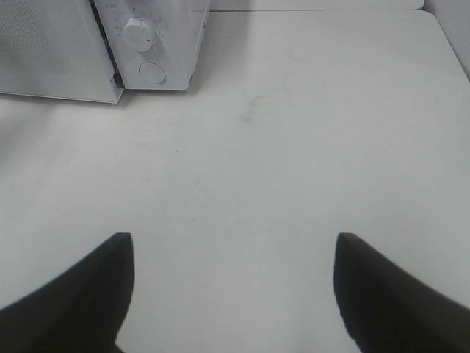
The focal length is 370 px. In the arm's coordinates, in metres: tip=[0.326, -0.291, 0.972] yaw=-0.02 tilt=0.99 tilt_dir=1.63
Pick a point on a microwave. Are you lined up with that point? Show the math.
Microwave: at (158, 44)
Spot straight below the gripper: below the image
Error right in the image ≈ -0.109 m
Error up in the image ≈ 0.348 m
Image right, in the arm's axes = (cos(yaw), sin(yaw)) = (cos(-0.02), sin(-0.02)) = (1.000, -0.020)
Image up, in the arm's axes = (-sin(yaw), cos(yaw)) = (0.020, 1.000)
Move = error right × image right + error up × image up = -0.109 × (1.000, -0.020) + 0.348 × (0.020, 1.000) = (-0.102, 0.350) m
Target = tip + move = (0.326, -0.291) + (-0.102, 0.350) = (0.224, 0.059) m
Distance to move = √((-0.102)² + 0.350²) = 0.365 m
Lined up (within 0.02 m)? 0.365 ≥ 0.02, so no
